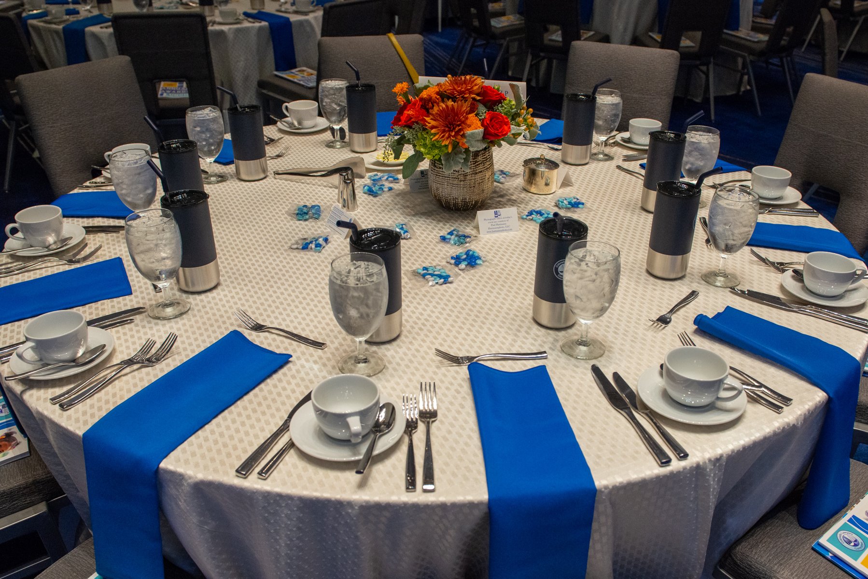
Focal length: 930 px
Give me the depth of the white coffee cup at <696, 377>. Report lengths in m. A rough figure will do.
1.3 m

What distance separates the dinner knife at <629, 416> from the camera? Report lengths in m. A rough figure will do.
1.2 m

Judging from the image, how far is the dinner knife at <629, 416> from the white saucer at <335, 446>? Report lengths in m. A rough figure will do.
0.4 m

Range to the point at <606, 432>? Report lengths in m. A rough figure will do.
1.2 m

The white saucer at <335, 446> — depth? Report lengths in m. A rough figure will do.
1.2 m

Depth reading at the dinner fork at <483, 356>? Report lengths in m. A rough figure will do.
1.4 m

